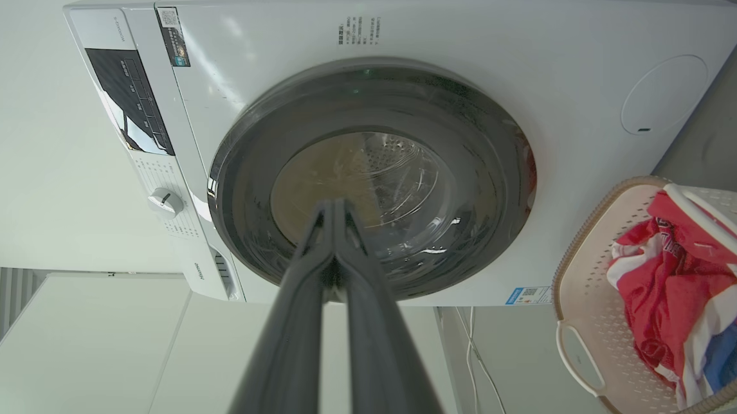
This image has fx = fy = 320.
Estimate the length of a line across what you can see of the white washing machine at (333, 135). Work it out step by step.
Physical size ≈ 81.6 cm
Opposite edges: (118, 135), (675, 135)
Apparent size = 675 − 118 = 557 px
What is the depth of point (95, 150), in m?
1.165
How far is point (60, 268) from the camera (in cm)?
164.0
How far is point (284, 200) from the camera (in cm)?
53.2
